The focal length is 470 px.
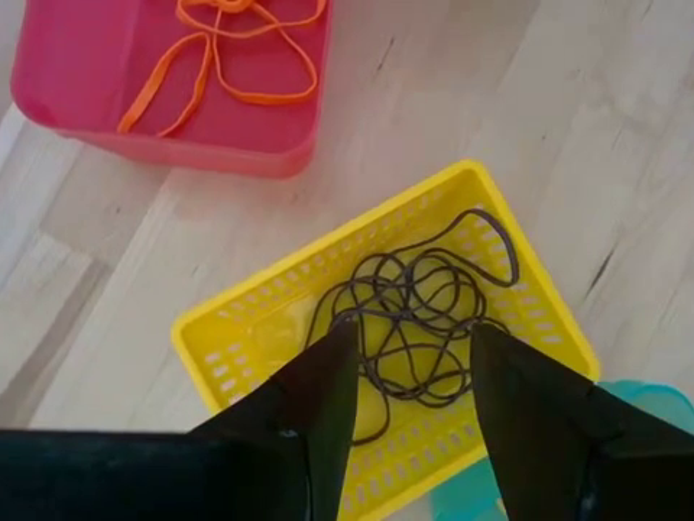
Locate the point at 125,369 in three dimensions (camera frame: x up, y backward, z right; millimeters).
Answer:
(-57, -247, -117)

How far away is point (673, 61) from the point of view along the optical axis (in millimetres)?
271

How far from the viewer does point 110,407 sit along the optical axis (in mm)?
245

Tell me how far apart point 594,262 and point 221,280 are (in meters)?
0.207

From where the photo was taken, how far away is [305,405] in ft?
0.221

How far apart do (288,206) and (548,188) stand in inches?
5.78

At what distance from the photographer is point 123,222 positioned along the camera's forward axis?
254mm

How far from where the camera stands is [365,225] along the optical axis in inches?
7.88

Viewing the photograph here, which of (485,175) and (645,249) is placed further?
(645,249)

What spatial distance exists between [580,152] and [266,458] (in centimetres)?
27.1

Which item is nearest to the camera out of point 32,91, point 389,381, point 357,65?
point 32,91

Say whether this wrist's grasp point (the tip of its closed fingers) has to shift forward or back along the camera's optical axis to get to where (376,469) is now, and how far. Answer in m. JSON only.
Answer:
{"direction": "forward", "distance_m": 0.110}

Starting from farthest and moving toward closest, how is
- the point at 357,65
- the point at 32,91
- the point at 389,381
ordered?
1. the point at 357,65
2. the point at 389,381
3. the point at 32,91

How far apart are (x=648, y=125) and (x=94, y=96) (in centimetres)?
30.5

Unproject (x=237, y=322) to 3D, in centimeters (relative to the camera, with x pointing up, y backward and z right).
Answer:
(-3.0, -23.1, -5.3)

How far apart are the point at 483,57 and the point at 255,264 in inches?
6.93

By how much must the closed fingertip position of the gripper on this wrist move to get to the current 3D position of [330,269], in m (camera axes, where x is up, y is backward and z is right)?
(0.016, -0.130, -0.021)

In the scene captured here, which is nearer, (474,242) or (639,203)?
(474,242)

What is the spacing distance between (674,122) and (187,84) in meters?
0.281

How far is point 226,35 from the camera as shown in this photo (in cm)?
25.9

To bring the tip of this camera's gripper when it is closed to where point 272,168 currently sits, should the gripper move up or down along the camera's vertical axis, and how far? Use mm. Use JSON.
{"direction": "up", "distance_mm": 64}

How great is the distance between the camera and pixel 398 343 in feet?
0.820

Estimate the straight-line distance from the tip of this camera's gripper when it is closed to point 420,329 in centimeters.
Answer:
14.6

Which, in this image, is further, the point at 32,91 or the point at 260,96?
the point at 260,96

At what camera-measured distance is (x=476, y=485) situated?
0.246 m

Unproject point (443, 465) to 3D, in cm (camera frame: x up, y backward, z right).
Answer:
(-8.7, -19.5, 4.1)

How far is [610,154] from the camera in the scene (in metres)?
0.265
